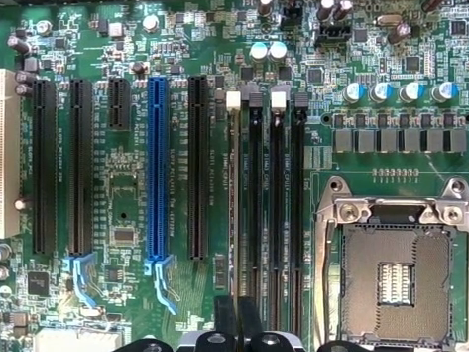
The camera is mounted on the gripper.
> How far is the open CPU socket at x=397, y=281 to the point at x=203, y=269?
a. 6.7 cm b. 13.3 cm c. 9.4 cm d. 4.8 cm
c. 9.4 cm
> depth from camera for the point at x=200, y=203
a. 81.5 cm b. 39.9 cm c. 19.5 cm
c. 19.5 cm
> Quick one: depth of the open CPU socket at x=397, y=281?
a. 7.5 cm b. 12.1 cm c. 19.6 cm
c. 19.6 cm
